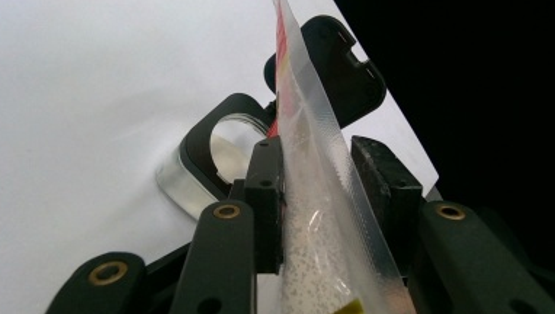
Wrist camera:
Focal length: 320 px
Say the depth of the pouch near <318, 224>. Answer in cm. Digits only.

8.2

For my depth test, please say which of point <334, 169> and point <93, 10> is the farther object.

point <93, 10>

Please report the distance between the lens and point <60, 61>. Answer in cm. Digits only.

24.9

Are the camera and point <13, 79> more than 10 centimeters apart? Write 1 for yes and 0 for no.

1

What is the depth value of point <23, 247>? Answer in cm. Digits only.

20.4

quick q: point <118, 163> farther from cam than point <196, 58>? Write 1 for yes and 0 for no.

0

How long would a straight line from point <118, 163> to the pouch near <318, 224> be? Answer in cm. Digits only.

21.6

